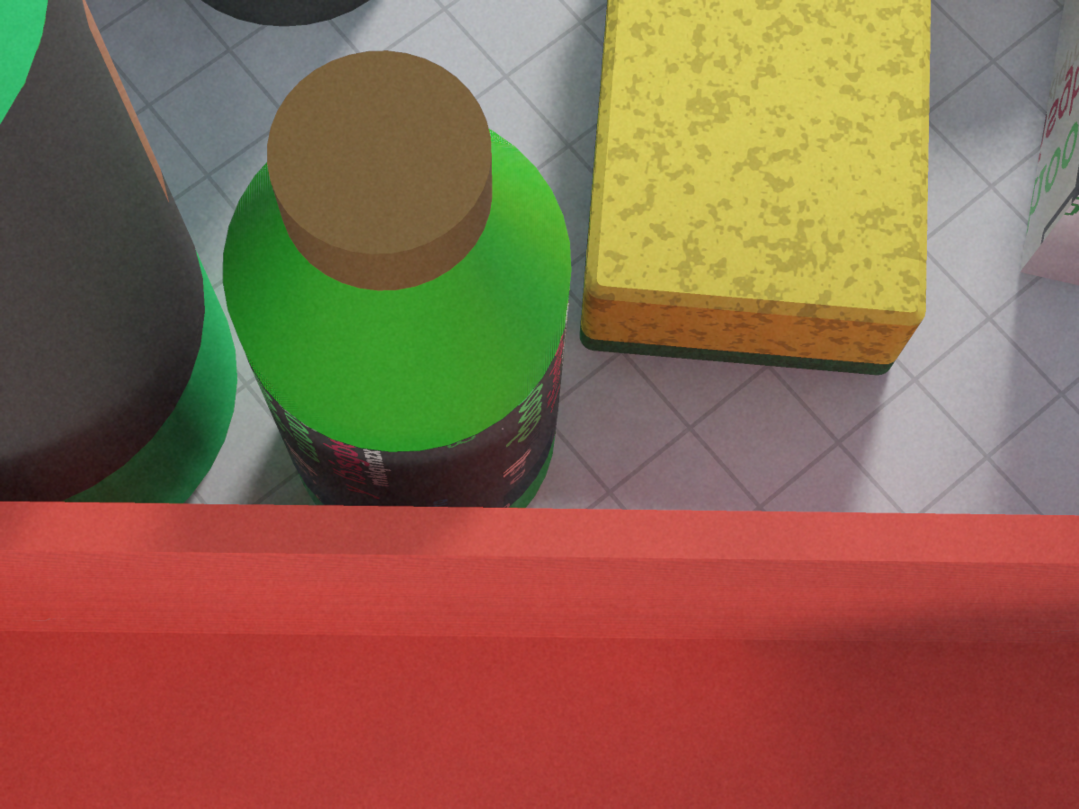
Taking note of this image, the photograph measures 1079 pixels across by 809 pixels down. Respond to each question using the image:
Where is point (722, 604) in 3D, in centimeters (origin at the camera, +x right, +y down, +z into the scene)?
(3.2, 3.5, 29.6)

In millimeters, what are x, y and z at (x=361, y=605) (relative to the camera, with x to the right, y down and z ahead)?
(-32, 36, 299)

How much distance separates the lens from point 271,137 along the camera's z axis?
0.737ft

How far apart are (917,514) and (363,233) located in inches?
3.98

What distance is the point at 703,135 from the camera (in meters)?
0.33

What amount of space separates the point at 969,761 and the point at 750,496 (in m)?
0.07

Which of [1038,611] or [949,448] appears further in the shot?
[949,448]

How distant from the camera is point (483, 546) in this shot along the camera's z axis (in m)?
0.26

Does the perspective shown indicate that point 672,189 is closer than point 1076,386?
Yes

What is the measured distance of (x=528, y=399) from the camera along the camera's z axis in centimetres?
27.0

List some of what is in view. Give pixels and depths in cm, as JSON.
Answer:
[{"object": "bottle", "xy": [401, 290], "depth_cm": 23.5}]

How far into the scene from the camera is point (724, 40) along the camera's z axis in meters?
0.34

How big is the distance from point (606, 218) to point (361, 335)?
3.77 inches

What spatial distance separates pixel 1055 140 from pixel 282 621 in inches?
7.37

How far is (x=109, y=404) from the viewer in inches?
10.87

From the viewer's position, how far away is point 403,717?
324 mm

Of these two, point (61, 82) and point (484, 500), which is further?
point (484, 500)

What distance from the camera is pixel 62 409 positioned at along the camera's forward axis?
0.867 feet
